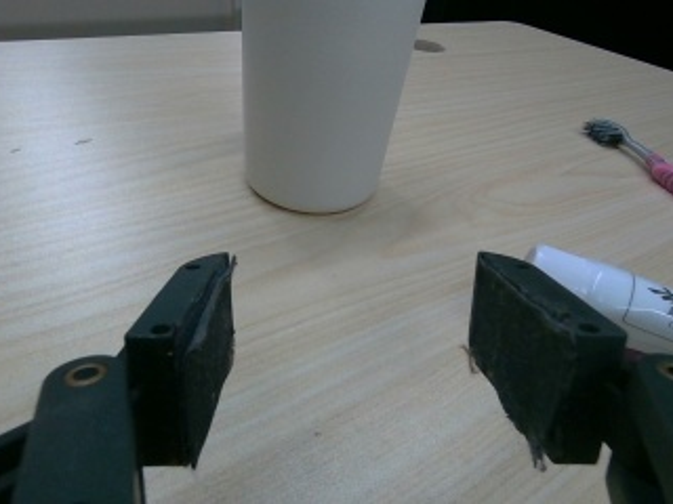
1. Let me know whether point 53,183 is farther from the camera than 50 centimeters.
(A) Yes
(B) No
B
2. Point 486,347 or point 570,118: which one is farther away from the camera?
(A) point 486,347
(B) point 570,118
B
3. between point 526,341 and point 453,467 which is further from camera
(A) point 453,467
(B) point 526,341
A
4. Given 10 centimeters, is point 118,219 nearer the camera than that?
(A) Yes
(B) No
B
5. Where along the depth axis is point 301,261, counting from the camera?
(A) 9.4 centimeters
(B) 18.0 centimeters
B
